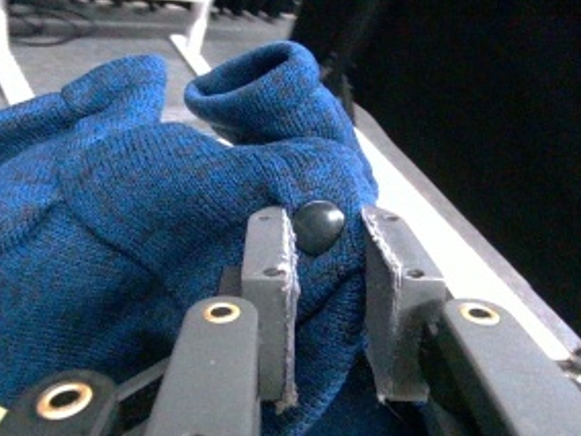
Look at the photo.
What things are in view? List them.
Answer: Blue knitted fabric, dark button, gripper jaws, white surface
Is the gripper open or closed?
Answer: Open
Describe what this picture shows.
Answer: A gripper with two grey jaws is positioned over a crumpled blue knitted fabric, with a round, shiny dark button between the jaws.
Is the distance from the camera to the small dark button at x=318, y=224 greater than the distance to the surface at x=48, y=60?
Answer: no
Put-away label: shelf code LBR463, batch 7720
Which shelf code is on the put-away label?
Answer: The shelf code is LBR463.
